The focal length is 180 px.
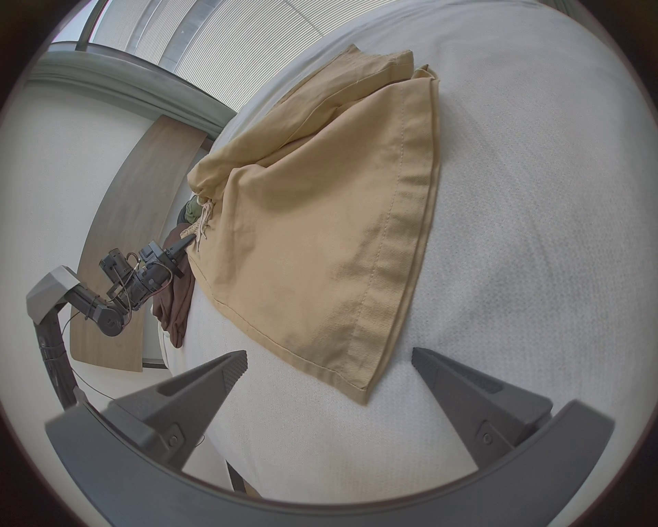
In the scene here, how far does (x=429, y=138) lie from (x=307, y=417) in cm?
19.7

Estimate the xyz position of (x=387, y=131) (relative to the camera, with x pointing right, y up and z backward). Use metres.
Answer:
(0.040, 0.089, -0.100)

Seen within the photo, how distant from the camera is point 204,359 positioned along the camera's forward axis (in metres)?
0.224

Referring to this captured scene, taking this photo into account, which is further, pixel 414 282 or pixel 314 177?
pixel 314 177

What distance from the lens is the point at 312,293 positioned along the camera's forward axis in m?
0.123

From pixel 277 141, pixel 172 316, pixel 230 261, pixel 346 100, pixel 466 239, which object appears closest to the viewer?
pixel 466 239

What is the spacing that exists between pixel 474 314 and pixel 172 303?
0.571 m

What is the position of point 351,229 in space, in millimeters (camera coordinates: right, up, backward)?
(15, 22, -114)

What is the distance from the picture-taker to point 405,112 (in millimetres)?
90

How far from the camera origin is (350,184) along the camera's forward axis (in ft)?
0.398

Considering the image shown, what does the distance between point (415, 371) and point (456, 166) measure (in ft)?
0.357

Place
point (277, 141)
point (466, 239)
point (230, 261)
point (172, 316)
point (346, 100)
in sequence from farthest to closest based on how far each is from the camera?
point (172, 316)
point (230, 261)
point (277, 141)
point (346, 100)
point (466, 239)

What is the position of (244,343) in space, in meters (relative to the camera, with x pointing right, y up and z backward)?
(-0.086, -0.082, -0.162)

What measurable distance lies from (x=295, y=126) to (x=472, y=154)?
6.08 inches

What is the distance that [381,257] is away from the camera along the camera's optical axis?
9.7cm

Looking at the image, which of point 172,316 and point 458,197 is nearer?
point 458,197

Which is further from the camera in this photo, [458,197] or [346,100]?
[346,100]

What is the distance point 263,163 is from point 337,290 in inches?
6.83

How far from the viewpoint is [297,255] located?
14.0 cm

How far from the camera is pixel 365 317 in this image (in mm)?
95

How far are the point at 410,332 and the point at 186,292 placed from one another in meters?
0.455

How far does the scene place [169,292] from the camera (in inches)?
14.38

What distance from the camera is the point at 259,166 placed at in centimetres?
17.0
